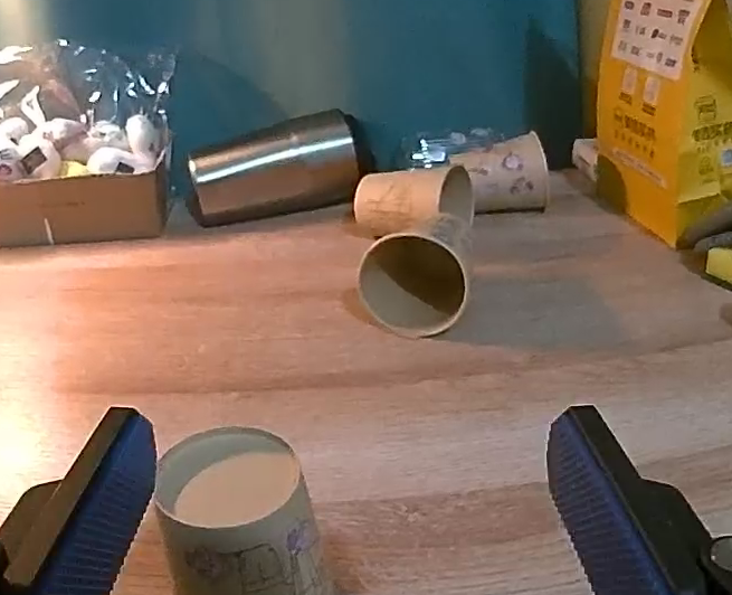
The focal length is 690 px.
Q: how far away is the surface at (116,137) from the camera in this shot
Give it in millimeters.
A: ~625 millimeters.
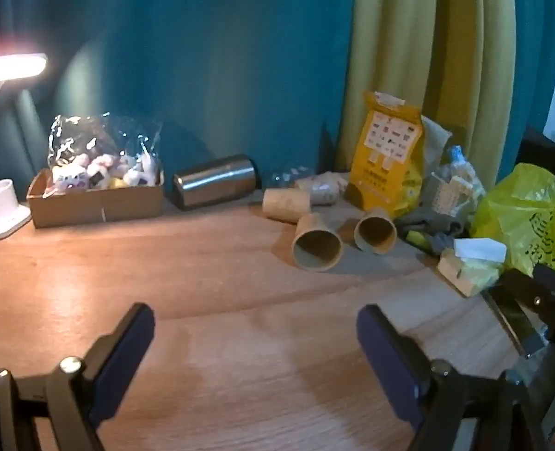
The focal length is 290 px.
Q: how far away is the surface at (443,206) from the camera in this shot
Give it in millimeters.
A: ~551 millimeters.
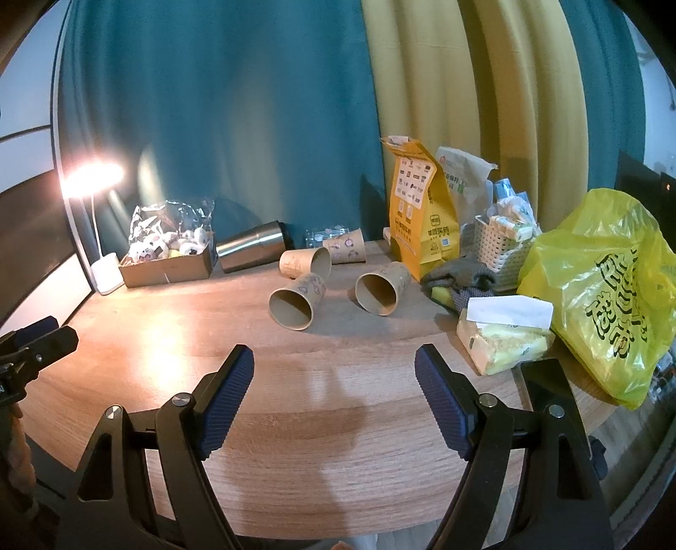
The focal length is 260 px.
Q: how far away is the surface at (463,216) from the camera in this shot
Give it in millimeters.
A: ~450 millimeters.
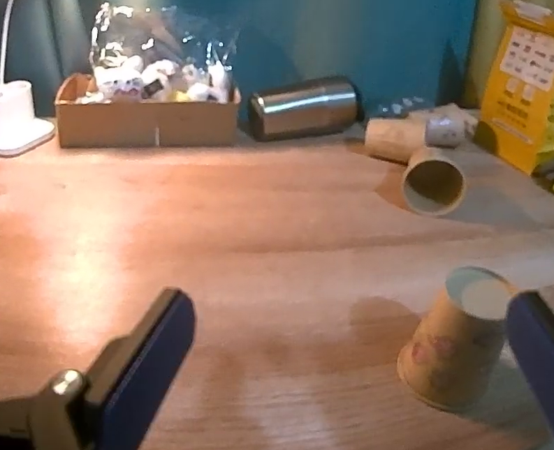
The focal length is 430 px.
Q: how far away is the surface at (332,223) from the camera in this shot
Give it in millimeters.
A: ~451 millimeters.
